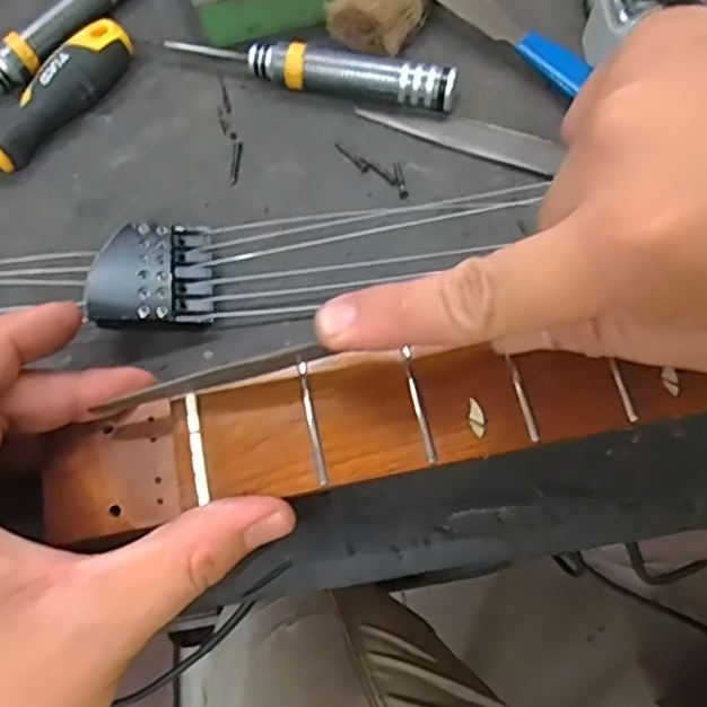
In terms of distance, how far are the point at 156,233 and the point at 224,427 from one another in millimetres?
89

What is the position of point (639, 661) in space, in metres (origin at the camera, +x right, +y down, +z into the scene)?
(0.369, 0.397, 0.909)

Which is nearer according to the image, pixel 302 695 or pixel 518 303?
pixel 518 303

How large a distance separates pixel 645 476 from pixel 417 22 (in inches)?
8.33

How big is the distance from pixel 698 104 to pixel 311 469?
0.14 meters

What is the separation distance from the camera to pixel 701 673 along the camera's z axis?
2.876 feet

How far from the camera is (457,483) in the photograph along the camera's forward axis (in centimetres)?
24.6

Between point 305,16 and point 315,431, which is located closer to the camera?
point 315,431

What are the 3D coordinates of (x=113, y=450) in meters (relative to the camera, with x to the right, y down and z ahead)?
(-0.080, 0.032, 0.235)

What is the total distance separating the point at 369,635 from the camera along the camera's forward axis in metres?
0.46

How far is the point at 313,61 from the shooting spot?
29.6 centimetres

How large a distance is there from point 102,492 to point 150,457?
0.062 ft

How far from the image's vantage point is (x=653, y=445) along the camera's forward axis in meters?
0.25

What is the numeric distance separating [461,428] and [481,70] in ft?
0.57

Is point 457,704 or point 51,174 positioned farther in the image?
point 457,704

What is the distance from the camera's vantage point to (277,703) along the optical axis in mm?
425

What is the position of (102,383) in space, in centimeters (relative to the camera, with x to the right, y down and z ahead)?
(-8.3, 1.0, 23.2)

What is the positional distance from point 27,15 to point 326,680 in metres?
0.40

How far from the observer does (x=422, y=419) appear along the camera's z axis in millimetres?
223

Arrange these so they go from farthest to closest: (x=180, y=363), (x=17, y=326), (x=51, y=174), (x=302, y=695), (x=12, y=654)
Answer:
(x=302, y=695), (x=51, y=174), (x=180, y=363), (x=17, y=326), (x=12, y=654)

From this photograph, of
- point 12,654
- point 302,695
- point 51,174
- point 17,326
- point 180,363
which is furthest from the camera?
point 302,695

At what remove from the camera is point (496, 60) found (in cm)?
30.9

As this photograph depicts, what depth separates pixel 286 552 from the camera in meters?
0.24
